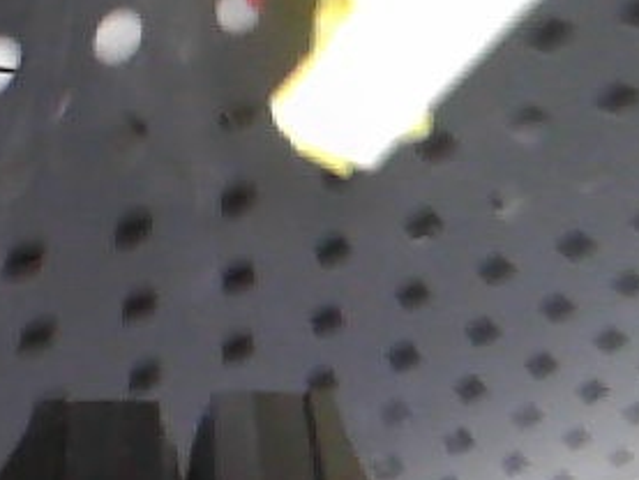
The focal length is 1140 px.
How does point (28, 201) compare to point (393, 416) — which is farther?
point (393, 416)

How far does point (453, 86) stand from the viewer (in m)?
0.17

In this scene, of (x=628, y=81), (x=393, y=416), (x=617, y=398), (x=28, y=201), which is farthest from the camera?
(x=617, y=398)

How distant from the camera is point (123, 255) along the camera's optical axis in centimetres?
16.0

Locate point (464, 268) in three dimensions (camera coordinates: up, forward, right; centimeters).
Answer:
(-0.5, 19.8, 2.4)

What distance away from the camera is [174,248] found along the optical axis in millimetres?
164

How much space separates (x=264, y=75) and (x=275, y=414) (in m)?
0.06

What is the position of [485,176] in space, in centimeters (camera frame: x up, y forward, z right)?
(1.0, 18.5, 2.6)

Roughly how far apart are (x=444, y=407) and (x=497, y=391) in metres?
0.01

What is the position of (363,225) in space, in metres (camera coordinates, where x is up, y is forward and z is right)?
(0.002, 0.179, 0.007)

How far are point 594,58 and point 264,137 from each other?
0.180 feet

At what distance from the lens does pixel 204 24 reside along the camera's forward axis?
0.14 m

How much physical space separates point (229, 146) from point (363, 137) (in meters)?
0.02

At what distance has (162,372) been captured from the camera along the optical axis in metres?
0.18

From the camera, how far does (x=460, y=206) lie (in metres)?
0.19

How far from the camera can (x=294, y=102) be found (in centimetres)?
14.0

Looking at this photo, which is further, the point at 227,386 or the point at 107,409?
the point at 227,386

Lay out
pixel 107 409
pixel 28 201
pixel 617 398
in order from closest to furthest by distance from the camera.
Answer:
1. pixel 107 409
2. pixel 28 201
3. pixel 617 398

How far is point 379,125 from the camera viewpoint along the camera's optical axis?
5.61 inches

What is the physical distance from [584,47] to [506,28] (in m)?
0.02

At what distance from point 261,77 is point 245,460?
0.07m

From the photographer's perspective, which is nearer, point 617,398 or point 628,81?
point 628,81

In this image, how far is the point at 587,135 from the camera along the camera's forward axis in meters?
0.19
